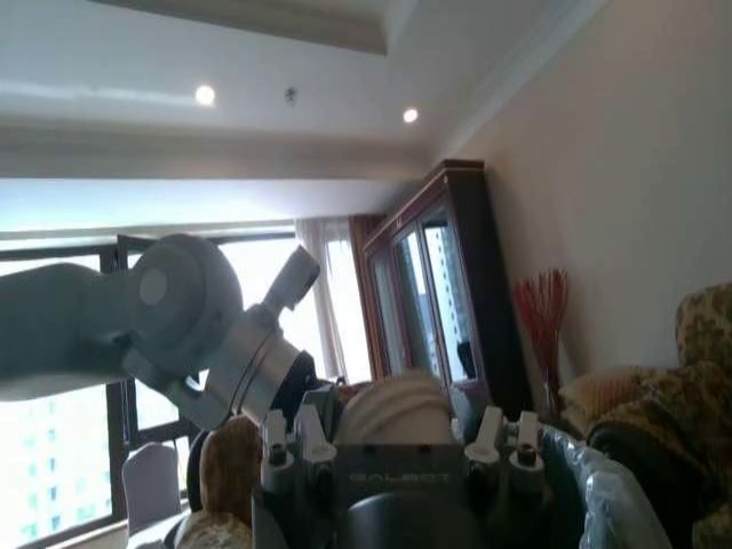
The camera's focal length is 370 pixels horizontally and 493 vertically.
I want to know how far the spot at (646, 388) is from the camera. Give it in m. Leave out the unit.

1.47

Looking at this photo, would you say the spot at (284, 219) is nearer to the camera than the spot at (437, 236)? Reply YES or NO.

NO.

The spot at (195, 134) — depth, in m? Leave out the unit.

2.77

